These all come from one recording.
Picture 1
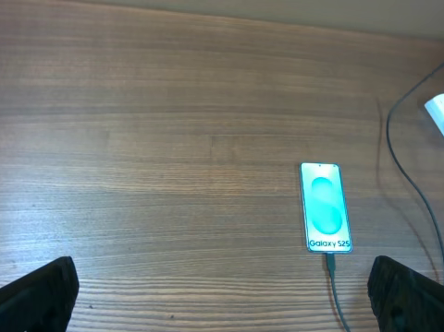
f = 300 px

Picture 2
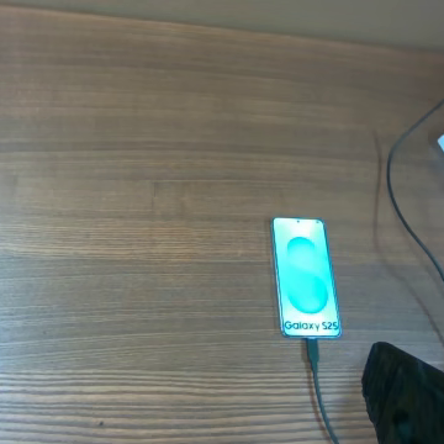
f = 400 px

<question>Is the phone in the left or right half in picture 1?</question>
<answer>right</answer>
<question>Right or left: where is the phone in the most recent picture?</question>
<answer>right</answer>
